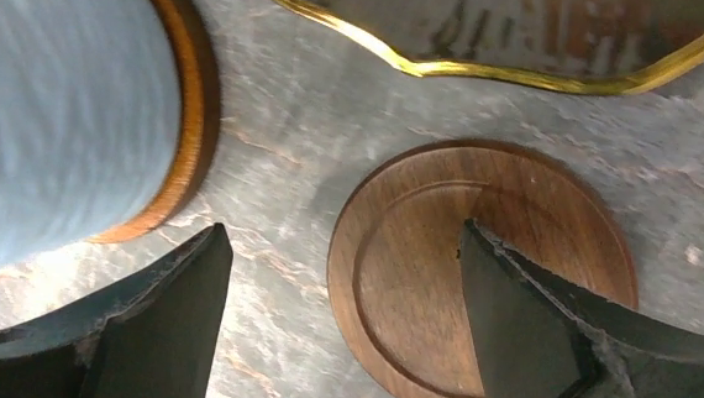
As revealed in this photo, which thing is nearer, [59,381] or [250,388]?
[59,381]

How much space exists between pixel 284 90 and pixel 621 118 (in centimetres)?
9.8

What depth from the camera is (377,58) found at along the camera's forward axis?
0.156 metres

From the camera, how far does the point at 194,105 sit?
0.555ft

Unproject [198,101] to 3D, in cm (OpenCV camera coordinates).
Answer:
(-4.9, -3.1, 16.9)

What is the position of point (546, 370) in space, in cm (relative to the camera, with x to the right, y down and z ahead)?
(3.1, 2.7, 8.7)

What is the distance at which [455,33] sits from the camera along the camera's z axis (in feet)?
0.378

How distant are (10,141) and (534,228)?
0.433 ft

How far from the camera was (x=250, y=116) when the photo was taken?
0.578 ft

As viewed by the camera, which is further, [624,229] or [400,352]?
[400,352]

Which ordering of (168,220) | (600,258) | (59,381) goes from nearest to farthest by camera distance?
(59,381), (600,258), (168,220)

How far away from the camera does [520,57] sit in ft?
0.363

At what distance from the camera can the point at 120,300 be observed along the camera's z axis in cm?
9.2

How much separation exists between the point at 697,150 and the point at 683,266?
1.23 inches

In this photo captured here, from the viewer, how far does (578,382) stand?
75mm

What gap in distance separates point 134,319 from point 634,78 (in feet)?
0.325

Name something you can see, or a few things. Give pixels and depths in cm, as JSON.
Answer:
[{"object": "empty wooden coaster", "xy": [409, 279], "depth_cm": 16.5}]

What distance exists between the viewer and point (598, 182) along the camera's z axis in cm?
14.4
